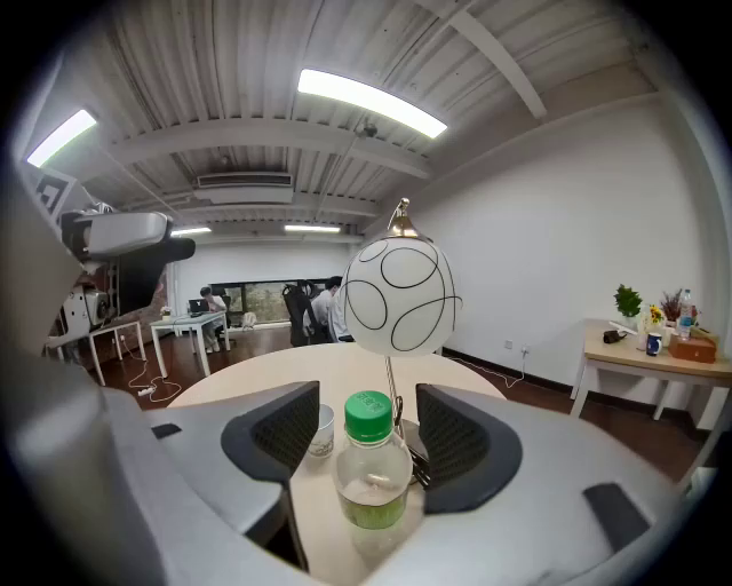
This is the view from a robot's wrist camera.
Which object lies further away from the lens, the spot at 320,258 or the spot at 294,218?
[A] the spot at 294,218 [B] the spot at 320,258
[B] the spot at 320,258
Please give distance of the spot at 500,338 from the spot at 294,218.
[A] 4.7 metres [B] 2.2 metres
[A] 4.7 metres
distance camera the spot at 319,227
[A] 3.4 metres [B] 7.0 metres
[A] 3.4 metres
